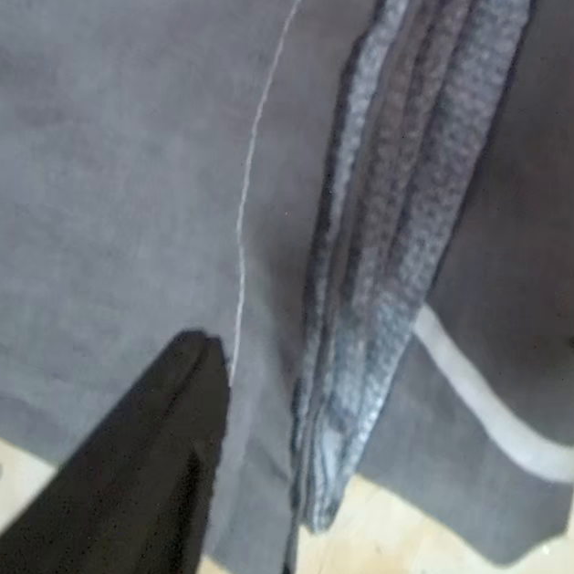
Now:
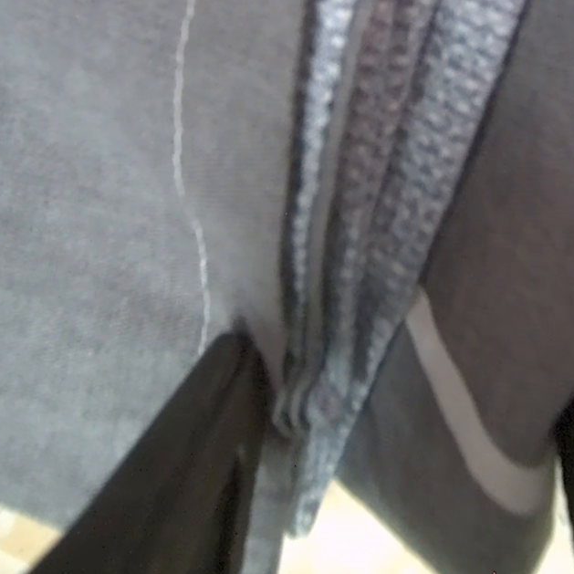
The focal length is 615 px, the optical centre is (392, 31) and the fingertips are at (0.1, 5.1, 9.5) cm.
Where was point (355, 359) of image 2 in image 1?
[367, 375]
